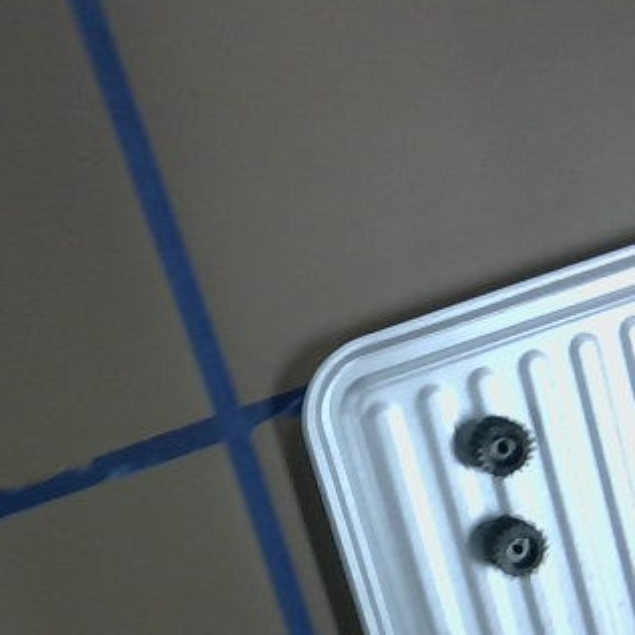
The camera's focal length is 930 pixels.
camera-to-small black gear at [493, 443] distance	33 centimetres.
